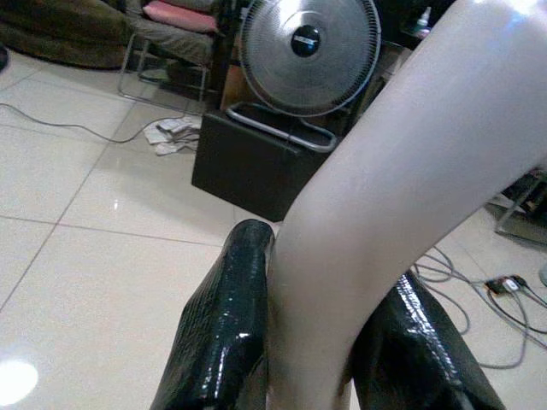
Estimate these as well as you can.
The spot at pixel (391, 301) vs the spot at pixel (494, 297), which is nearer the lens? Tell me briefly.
Closer: the spot at pixel (391, 301)

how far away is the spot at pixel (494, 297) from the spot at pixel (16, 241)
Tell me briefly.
Estimated: 143.9 cm.

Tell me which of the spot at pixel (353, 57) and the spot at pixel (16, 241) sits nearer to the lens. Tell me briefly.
The spot at pixel (16, 241), by the look of it.

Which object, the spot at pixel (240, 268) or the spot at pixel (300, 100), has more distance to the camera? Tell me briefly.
the spot at pixel (300, 100)

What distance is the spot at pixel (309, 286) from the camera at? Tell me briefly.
Approximately 6.2 cm.

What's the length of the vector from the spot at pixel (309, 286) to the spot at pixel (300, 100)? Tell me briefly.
Roughly 105.4 cm in a straight line.

